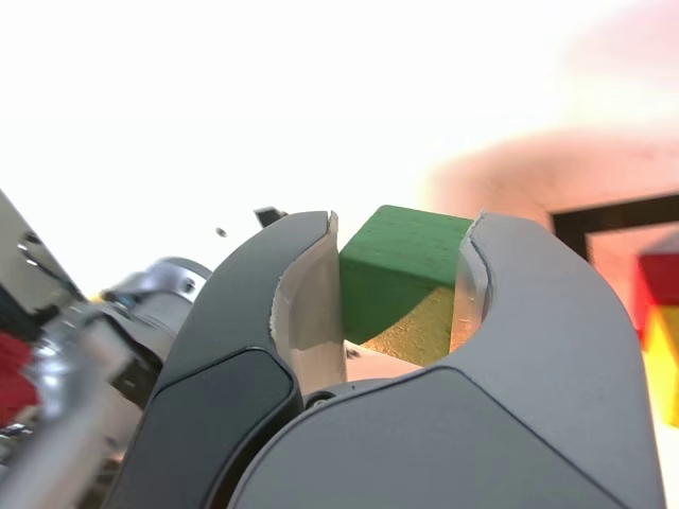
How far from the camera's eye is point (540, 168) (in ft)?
0.73

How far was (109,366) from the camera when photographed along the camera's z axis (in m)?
0.31

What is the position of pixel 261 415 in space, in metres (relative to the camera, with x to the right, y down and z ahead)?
(-0.012, 0.025, 0.064)

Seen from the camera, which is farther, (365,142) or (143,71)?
(143,71)

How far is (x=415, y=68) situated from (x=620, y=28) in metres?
0.09

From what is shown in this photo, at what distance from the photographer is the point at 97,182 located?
0.35m

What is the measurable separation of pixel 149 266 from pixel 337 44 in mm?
268

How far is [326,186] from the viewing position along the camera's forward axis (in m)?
0.28

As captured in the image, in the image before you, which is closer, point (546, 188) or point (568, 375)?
point (568, 375)

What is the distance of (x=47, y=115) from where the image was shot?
0.33m

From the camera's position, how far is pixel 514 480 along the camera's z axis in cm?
5.0

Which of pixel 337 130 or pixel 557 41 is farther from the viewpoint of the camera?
pixel 337 130

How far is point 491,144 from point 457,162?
0.02 meters

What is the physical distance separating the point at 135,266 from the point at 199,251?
0.09 m

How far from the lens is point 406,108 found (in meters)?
0.23

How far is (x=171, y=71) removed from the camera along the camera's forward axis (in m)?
0.27

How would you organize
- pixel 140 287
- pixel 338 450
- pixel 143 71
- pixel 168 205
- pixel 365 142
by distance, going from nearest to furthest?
pixel 338 450
pixel 365 142
pixel 143 71
pixel 168 205
pixel 140 287

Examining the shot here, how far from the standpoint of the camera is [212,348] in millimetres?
75

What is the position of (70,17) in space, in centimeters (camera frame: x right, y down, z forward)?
(-17.5, -15.6, 27.0)

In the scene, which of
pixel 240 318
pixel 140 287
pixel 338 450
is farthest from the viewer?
pixel 140 287

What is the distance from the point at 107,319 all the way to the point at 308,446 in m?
0.31

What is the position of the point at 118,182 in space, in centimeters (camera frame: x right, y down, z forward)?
(-18.1, -6.0, 34.2)

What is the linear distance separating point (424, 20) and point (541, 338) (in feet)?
0.61
